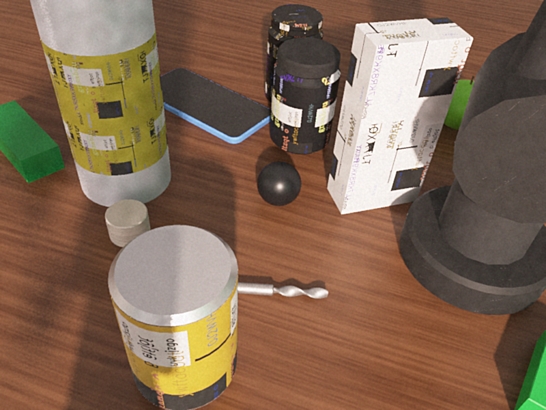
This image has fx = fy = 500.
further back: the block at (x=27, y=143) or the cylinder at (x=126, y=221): The block.
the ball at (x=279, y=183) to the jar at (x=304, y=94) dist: 9.8 centimetres.
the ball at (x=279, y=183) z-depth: 45.9 centimetres.
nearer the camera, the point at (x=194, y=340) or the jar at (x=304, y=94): The point at (x=194, y=340).
